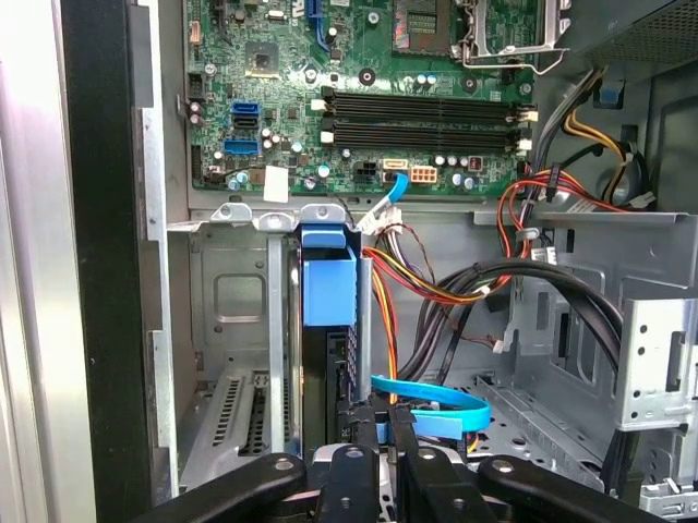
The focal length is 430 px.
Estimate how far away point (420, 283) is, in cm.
27.4
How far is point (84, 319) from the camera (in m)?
0.144
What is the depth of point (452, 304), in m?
0.282
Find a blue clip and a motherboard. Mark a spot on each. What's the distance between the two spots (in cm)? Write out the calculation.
Blue clip: at (442, 424), depth: about 17.0 cm
Motherboard: at (345, 95), depth: about 29.8 cm
Offset across the image: about 18.6 cm
Depth offset = 29.8 - 17.0 = 12.8 cm
Straight-line distance = sqrt(offset across the image^2 + depth offset^2) = sqrt(18.6^2 + 12.8^2) = 22.6 cm
